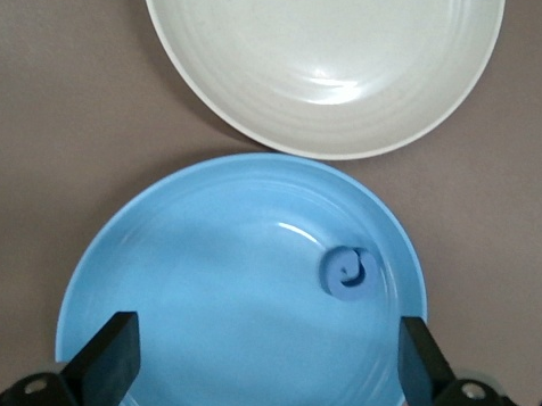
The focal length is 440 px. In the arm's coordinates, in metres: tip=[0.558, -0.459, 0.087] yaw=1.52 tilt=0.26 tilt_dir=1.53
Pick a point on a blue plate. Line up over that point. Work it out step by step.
Blue plate: pixel (214, 253)
Spot straight below the gripper: (239, 268)
Gap right in the image ≈ -0.014 m
Gap up in the image ≈ 0.010 m
Image right, in the arm's axes = (cos(yaw), sin(yaw)) = (cos(1.52), sin(1.52)) = (0.051, 0.999)
Image up, in the arm's axes = (-sin(yaw), cos(yaw)) = (-0.999, 0.051)
Move = gap right × image right + gap up × image up = -0.014 × (0.051, 0.999) + 0.010 × (-0.999, 0.051) = (-0.011, -0.013) m
New position = tip + move = (0.558, -0.459) + (-0.011, -0.013) = (0.547, -0.472) m
Length of the move = √((-0.011)² + (-0.013)²) = 0.017 m
Lined up already (within 0.02 m)? 0.017 < 0.02, so yes
